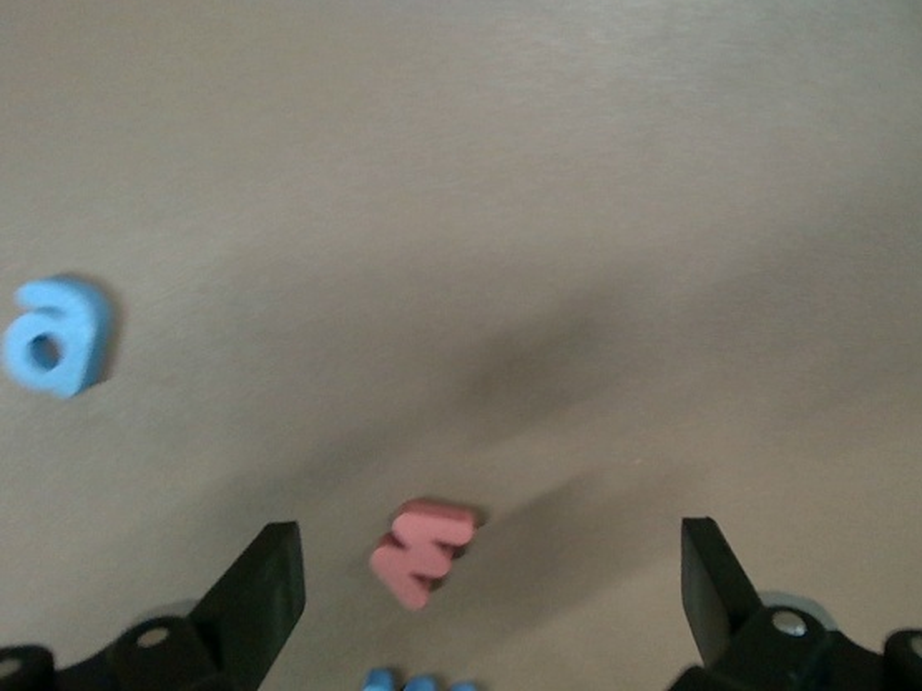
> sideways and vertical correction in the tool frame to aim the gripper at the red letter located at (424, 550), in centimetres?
Move 2.5 centimetres left and 2.8 centimetres down.
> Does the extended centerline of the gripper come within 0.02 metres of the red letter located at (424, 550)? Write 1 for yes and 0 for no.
0
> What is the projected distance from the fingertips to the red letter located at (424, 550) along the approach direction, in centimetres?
Estimated 4.1 centimetres.
